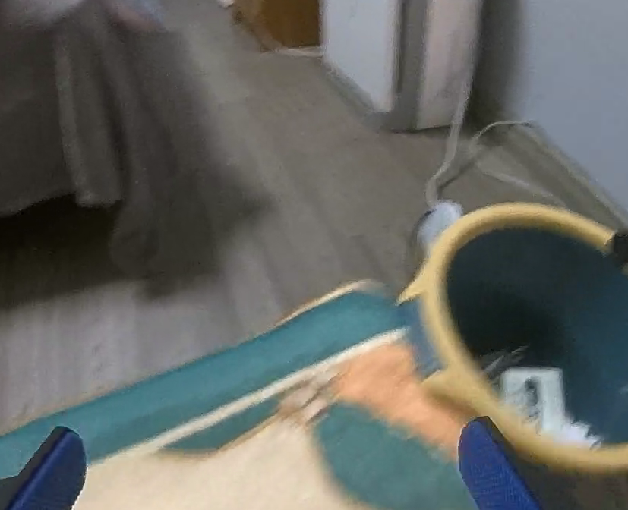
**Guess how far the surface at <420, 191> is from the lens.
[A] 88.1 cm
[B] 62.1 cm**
A

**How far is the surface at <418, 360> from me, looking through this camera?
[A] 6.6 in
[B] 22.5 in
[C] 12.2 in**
C

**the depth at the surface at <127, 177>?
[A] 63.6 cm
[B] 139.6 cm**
A

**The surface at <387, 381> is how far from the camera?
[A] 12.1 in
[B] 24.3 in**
A

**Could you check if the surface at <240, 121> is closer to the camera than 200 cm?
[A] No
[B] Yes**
B

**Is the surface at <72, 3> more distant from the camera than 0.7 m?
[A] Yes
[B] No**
B

